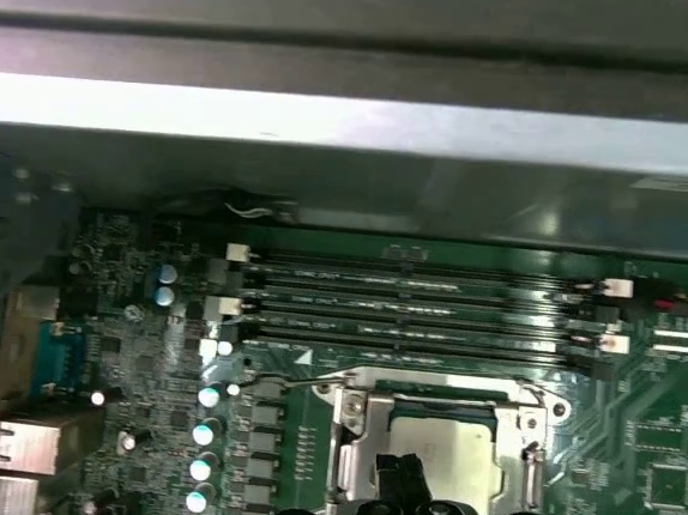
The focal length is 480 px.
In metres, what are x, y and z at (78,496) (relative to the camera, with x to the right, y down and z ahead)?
(-0.107, 0.097, 0.192)

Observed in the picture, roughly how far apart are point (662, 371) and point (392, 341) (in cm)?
10.8

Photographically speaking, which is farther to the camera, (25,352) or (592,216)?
(25,352)

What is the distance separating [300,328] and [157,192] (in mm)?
74

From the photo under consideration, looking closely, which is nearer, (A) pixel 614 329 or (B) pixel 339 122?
(B) pixel 339 122

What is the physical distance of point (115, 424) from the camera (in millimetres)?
194

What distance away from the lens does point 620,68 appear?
1.74 inches

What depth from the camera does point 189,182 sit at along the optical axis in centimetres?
14.5

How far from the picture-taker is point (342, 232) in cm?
19.3

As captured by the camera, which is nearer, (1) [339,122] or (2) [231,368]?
(1) [339,122]

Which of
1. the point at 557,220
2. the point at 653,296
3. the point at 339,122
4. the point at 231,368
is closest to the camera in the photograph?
the point at 339,122

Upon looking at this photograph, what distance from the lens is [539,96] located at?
0.044m

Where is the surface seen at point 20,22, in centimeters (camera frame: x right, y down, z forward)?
(-3.2, -2.4, 4.8)

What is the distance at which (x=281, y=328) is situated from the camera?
0.623ft

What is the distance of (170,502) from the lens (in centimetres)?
19.1

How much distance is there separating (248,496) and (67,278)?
11.3 cm

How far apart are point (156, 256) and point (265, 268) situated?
0.047 m

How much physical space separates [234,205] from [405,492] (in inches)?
4.24

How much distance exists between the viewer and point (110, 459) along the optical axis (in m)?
0.193

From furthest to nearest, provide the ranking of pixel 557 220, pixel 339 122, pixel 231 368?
pixel 231 368
pixel 557 220
pixel 339 122

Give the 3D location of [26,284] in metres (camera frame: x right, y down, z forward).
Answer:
(-0.115, 0.010, 0.173)

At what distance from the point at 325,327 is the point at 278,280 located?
2.7 cm

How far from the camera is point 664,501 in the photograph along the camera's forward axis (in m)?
0.180
